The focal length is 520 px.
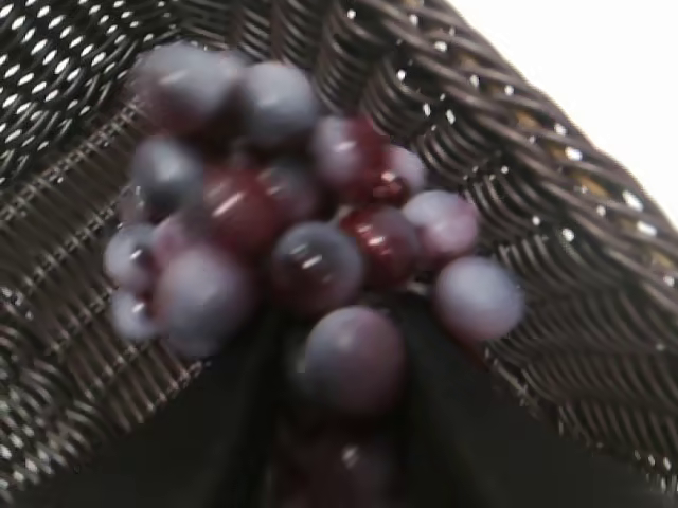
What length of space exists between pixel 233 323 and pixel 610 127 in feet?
0.611

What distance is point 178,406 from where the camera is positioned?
0.079 m

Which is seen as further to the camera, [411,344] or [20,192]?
[20,192]

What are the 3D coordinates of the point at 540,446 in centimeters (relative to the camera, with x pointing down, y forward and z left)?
(2.7, 6.7, -2.5)

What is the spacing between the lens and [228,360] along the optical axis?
0.090 m

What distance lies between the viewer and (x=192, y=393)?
0.081 metres

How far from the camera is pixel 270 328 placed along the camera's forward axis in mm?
96

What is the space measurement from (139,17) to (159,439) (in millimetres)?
192

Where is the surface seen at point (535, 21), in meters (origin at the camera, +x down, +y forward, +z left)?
(-0.088, 0.217, -0.080)

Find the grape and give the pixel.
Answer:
[285,242]

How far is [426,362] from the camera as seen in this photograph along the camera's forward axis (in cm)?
9.1

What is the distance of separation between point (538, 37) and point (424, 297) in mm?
155

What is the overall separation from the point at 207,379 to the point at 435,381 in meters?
0.037

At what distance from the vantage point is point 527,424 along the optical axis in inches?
2.84

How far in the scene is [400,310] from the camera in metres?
0.106

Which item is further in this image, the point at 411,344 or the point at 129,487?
the point at 411,344

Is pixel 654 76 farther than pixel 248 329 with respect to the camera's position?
Yes

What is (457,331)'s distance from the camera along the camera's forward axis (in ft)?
0.340
